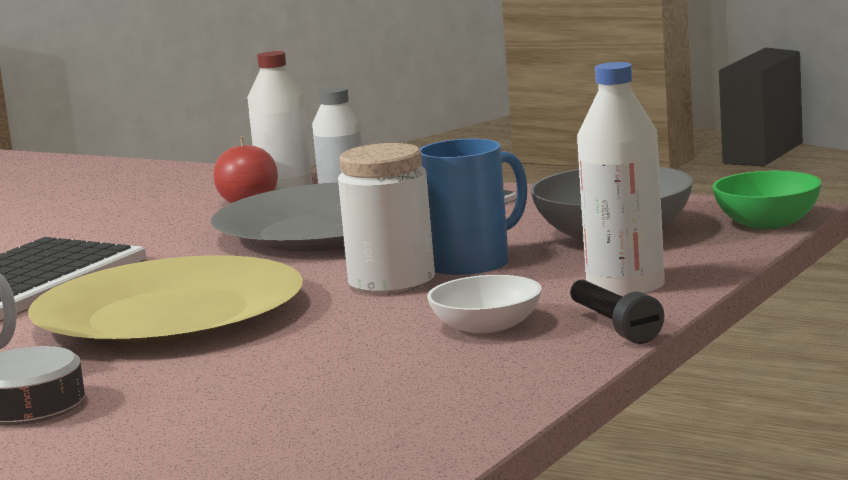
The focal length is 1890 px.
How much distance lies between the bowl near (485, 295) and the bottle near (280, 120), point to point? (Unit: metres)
The distance is about 0.52 m.
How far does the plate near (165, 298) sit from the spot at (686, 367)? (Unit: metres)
They're about 1.70 m apart.
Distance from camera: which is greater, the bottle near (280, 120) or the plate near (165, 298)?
The farther one is the bottle.
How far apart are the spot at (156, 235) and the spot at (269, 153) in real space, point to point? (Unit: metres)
I'd say 0.18 m.
